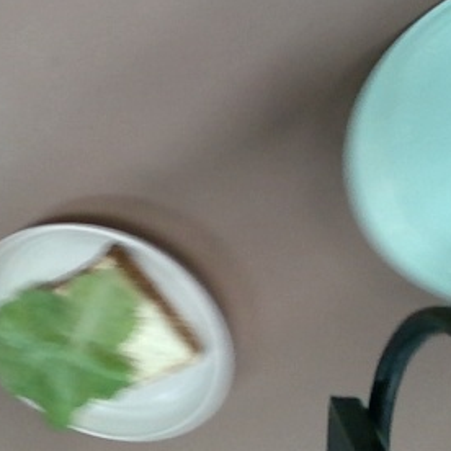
After the wrist spins the camera 180 degrees about its viewing axis, where does the lettuce appear, right or left? Answer: right
If the image were mirrored left to right before planning, on which side, left or right, would the lettuce appear? Answer: right
